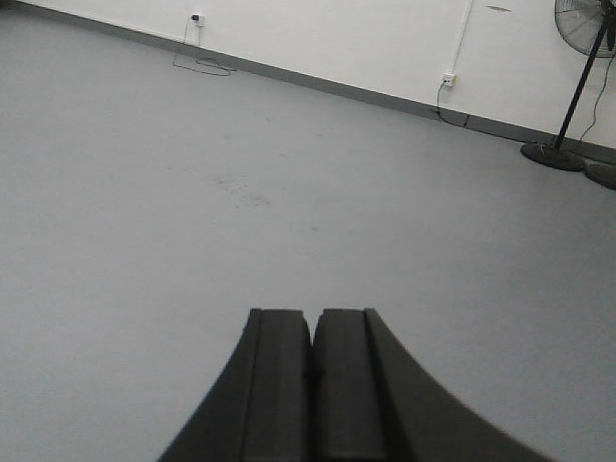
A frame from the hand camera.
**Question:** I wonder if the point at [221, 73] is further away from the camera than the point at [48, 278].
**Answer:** Yes

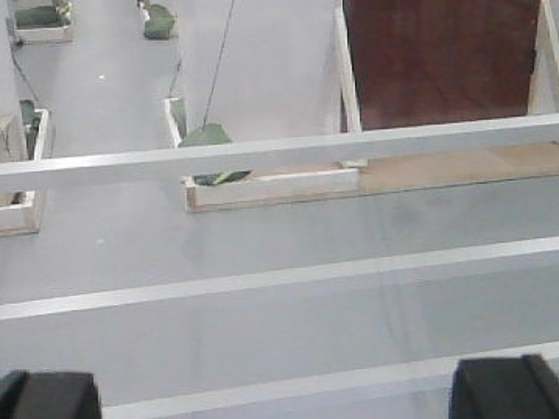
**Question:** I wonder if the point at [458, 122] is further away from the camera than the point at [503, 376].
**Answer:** Yes

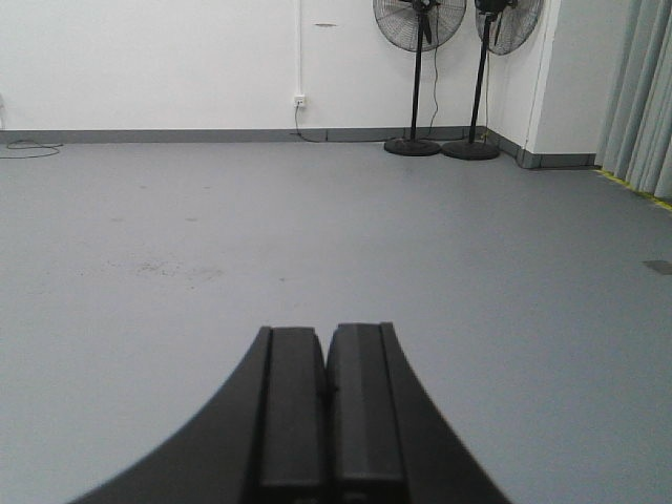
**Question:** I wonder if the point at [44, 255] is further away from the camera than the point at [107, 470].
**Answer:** Yes

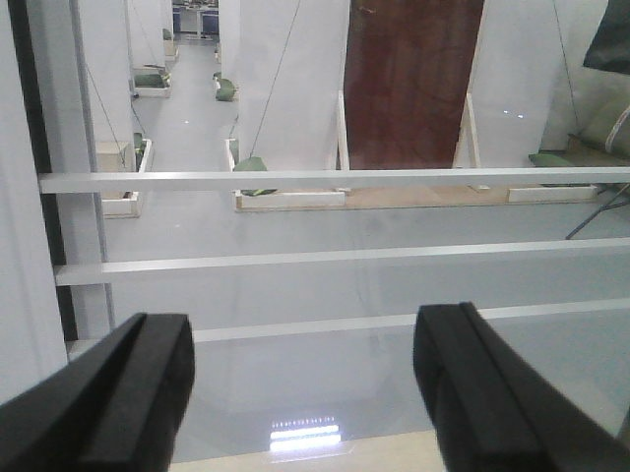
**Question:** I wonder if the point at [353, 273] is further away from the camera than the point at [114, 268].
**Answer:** Yes

